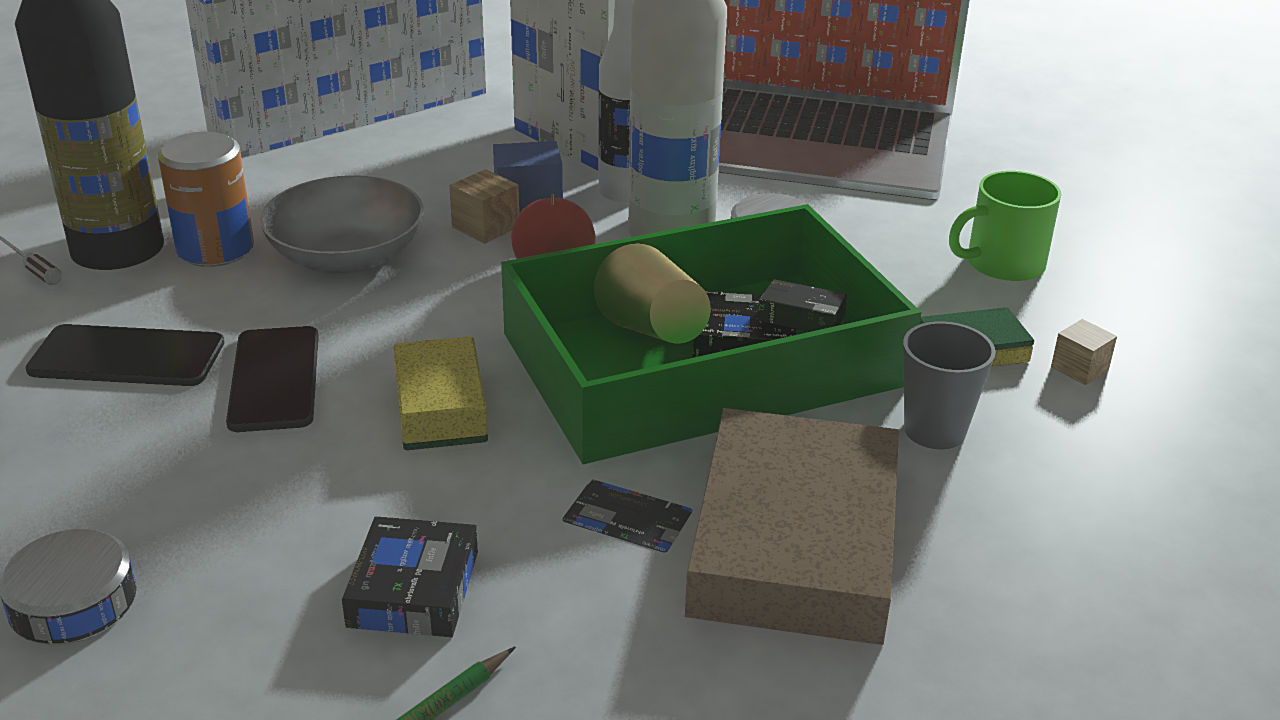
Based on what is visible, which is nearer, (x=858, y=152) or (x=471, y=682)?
(x=471, y=682)

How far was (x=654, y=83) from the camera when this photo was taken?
1.31 m

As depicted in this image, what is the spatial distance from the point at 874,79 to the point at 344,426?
31.80 inches

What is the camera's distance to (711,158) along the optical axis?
1.37 meters

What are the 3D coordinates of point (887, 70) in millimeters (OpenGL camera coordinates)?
(286, 335, -1651)

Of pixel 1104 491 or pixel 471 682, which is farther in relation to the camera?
pixel 1104 491

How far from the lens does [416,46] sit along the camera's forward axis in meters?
1.62

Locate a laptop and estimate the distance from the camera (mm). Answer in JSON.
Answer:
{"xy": [841, 92], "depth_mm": 1675}

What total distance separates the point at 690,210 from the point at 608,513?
1.340ft

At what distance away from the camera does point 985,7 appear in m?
1.97

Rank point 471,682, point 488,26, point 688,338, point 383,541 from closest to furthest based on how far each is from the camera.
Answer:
point 471,682, point 383,541, point 688,338, point 488,26

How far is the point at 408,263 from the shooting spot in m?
1.38

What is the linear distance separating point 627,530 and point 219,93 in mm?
739

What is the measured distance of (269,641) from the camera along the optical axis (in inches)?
38.06

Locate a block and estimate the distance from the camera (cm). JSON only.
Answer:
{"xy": [530, 169], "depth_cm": 143.9}

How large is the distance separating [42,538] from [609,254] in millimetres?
524

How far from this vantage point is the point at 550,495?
1.10 meters

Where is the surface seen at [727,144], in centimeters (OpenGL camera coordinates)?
(9.7, 23.8, -157.8)

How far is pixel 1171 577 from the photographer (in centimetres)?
103.5
